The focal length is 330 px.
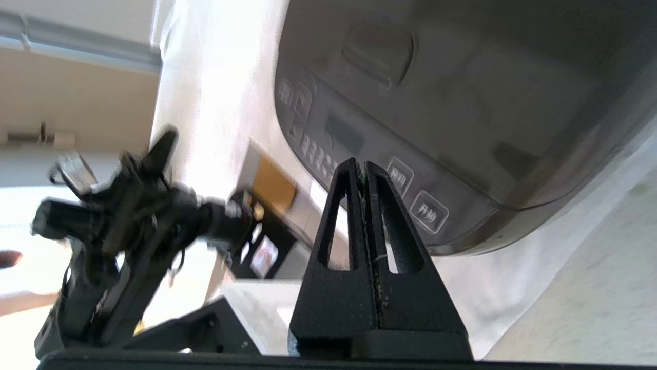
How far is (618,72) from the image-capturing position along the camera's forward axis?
0.441 ft

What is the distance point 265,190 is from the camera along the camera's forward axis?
26.31 inches

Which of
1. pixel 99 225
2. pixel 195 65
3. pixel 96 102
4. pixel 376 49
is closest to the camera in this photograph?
pixel 376 49

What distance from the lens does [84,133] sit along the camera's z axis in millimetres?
2400

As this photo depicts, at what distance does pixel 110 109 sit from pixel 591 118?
9.441 feet

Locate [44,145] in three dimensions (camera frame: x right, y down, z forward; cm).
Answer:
(-201.6, -29.5, 232.0)

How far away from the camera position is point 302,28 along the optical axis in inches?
10.48

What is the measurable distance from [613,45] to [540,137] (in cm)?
4.3

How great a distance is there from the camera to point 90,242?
1.571 feet

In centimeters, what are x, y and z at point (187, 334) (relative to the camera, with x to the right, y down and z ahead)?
(-12.6, 12.9, 28.9)

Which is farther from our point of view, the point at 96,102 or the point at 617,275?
the point at 96,102

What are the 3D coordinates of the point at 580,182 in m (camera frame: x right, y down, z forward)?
(0.131, -0.002, 0.174)

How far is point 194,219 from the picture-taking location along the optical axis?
565 mm

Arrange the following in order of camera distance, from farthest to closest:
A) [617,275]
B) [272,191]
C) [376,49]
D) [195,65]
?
[195,65] > [272,191] > [617,275] > [376,49]

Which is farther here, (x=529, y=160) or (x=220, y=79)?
(x=220, y=79)

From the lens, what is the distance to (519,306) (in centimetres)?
34.8

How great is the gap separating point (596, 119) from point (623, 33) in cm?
3.4

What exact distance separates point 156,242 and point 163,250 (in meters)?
0.024

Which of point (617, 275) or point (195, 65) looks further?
point (195, 65)

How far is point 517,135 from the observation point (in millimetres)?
161

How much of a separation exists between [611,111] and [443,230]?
0.315 ft

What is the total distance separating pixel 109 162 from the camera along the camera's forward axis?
2542 mm
